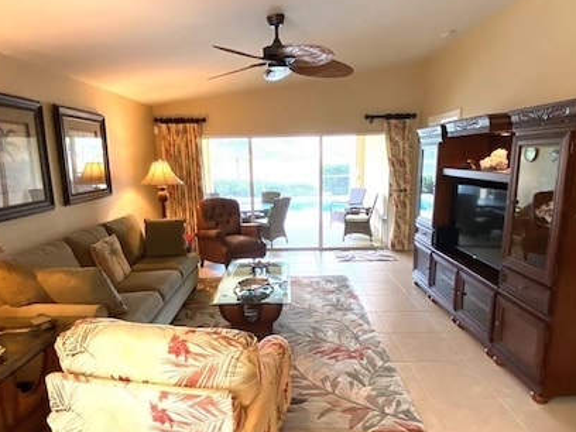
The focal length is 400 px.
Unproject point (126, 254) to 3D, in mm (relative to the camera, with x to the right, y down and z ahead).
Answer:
(-1730, 422, 4238)

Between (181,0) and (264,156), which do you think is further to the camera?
(264,156)

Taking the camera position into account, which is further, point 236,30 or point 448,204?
point 448,204

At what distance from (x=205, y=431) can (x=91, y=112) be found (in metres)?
3.95

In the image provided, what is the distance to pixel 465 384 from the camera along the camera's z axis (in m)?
2.78

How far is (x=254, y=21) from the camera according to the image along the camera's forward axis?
3.28 meters

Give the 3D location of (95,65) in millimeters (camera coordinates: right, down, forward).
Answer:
(-1812, -1408, 3790)

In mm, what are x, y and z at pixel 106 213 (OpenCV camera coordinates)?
(-2141, -18, 4692)

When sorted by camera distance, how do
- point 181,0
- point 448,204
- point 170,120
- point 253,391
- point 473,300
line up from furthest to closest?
point 170,120 → point 448,204 → point 473,300 → point 181,0 → point 253,391

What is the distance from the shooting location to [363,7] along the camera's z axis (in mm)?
3365

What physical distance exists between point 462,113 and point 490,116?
202 centimetres

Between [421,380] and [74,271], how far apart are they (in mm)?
2541

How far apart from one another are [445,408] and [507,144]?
278 cm

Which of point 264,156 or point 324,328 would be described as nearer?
point 324,328

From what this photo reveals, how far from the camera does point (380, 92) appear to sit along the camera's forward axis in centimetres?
636

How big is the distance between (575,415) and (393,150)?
4562mm

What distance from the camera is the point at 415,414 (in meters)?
2.46

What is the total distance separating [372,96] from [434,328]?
3992 mm

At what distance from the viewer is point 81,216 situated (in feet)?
13.5

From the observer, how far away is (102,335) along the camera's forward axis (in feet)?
4.86

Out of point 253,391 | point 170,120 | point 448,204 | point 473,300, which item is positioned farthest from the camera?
point 170,120

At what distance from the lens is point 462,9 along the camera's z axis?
12.5 feet

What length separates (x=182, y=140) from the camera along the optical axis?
6350 millimetres
